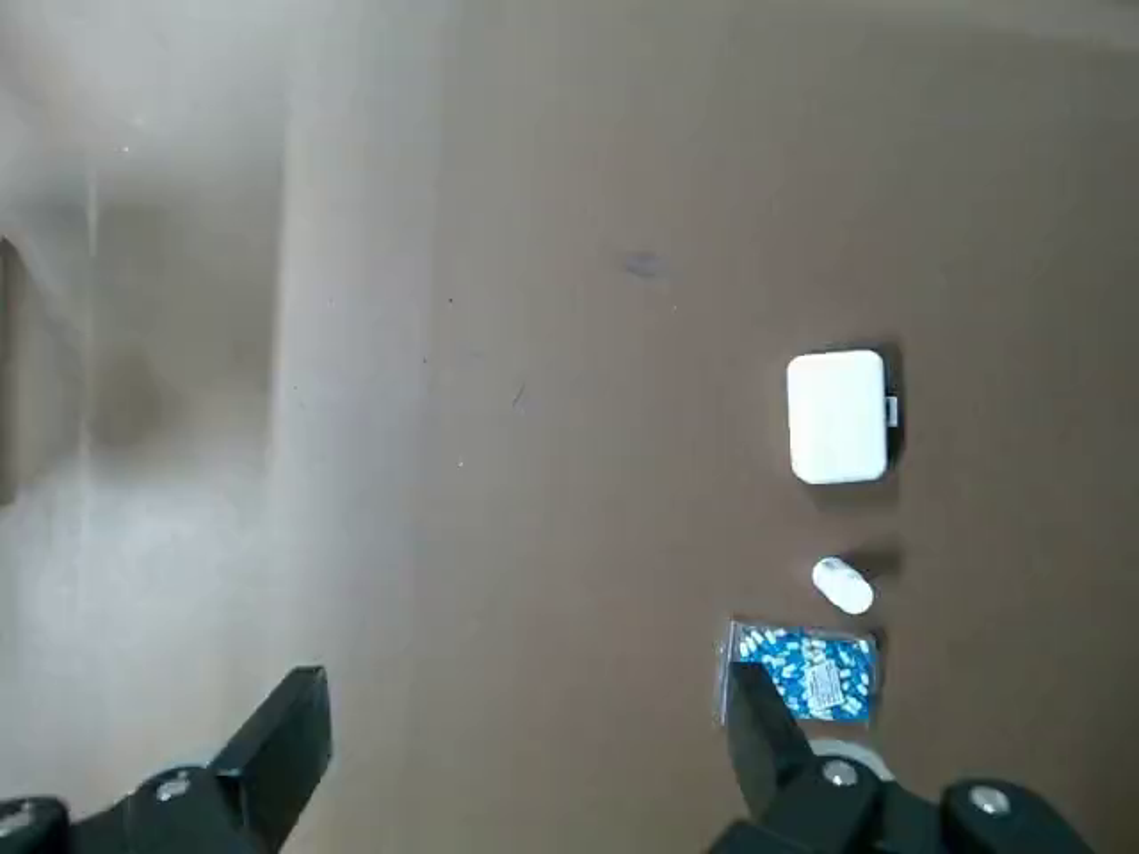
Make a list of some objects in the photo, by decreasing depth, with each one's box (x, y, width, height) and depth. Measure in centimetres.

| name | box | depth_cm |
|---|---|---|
| blue patterned packet | [717, 621, 162, 105] | 61.7 |
| small white cylinder | [812, 557, 62, 59] | 57.2 |
| white rectangular box | [787, 350, 101, 134] | 56.9 |

